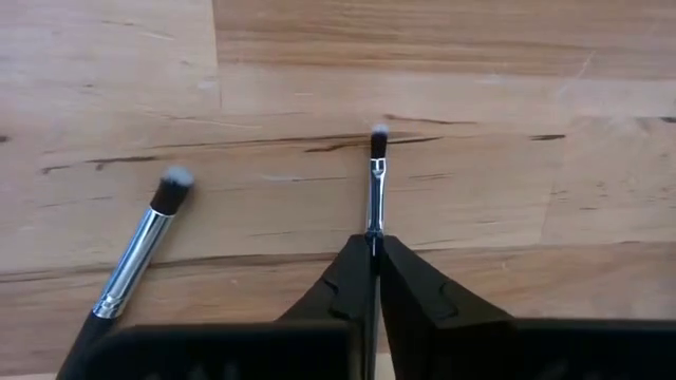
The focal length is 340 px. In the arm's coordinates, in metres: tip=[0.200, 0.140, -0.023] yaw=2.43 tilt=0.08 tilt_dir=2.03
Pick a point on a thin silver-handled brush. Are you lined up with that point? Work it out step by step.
Thin silver-handled brush: at (375, 183)
Where the gripper would land: (376, 247)
Gap right in the image ≈ -0.001 m
Gap up in the image ≈ 0.023 m
Image right, in the arm's axes = (cos(yaw), sin(yaw)) = (cos(2.43), sin(2.43)) = (-0.757, 0.653)
Image up, in the arm's axes = (-sin(yaw), cos(yaw)) = (-0.653, -0.757)
Move = gap right × image right + gap up × image up = -0.001 × (-0.757, 0.653) + 0.023 × (-0.653, -0.757) = (-0.014, -0.018) m
Target = tip + move = (0.200, 0.140) + (-0.014, -0.018) = (0.186, 0.122) m
Length of the move = √((-0.014)² + (-0.018)²) = 0.023 m
Lined up (within 0.02 m)? 0.023 ≥ 0.02, so no
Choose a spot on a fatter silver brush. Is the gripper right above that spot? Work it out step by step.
Fatter silver brush: at (143, 245)
Where the gripper would land: (376, 247)
Gap right in the image ≈ -0.067 m
Gap up in the image ≈ 0.008 m
Image right, in the arm's axes = (cos(yaw), sin(yaw)) = (cos(2.43), sin(2.43)) = (-0.757, 0.653)
Image up, in the arm's axes = (-sin(yaw), cos(yaw)) = (-0.653, -0.757)
Move = gap right × image right + gap up × image up = -0.067 × (-0.757, 0.653) + 0.008 × (-0.653, -0.757) = (0.045, -0.050) m
Target = tip + move = (0.200, 0.140) + (0.045, -0.050) = (0.245, 0.090) m
Length of the move = √(0.045² + (-0.050)²) = 0.067 m
Lined up (within 0.02 m)? 0.067 ≥ 0.02, so no
